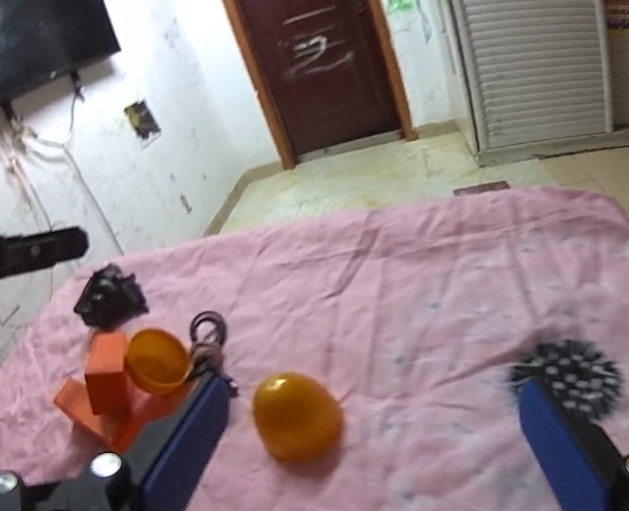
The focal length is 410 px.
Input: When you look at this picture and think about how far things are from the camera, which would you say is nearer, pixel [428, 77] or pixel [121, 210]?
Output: Going with pixel [121, 210].
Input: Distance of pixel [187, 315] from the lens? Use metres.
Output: Somewhere near 0.29 m.
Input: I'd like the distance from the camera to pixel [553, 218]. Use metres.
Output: Maybe 0.22 m.
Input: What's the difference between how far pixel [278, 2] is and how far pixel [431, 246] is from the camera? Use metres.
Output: Looks like 1.93 m.
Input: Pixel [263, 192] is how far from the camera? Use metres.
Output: Pixel [263, 192] sits about 2.54 m away.
